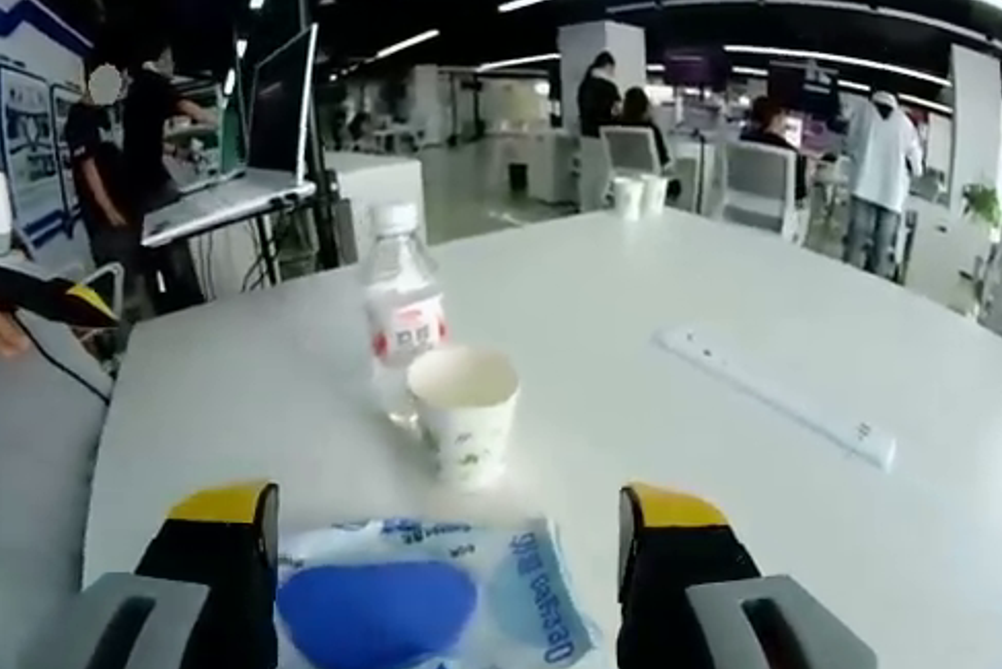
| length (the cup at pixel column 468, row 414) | 10 cm. |
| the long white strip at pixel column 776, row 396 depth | 32 cm. |
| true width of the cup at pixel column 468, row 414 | 6 cm. |
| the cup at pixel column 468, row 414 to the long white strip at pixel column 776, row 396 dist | 32 cm. |
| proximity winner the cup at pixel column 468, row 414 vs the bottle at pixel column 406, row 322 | The cup. |
